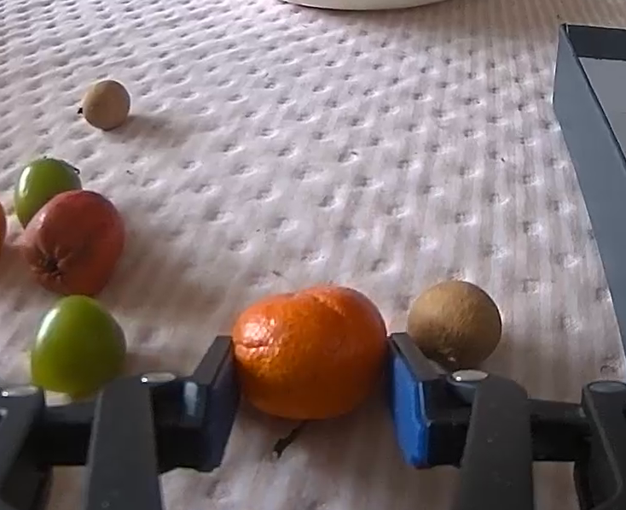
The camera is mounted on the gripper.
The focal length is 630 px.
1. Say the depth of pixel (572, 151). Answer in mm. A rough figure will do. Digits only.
247
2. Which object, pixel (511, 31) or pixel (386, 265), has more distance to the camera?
pixel (511, 31)
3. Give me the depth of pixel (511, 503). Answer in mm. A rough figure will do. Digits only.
64
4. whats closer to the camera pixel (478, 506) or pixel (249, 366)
pixel (478, 506)
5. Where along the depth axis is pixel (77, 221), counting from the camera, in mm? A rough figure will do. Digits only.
192
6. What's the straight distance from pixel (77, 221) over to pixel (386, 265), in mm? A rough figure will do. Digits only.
102
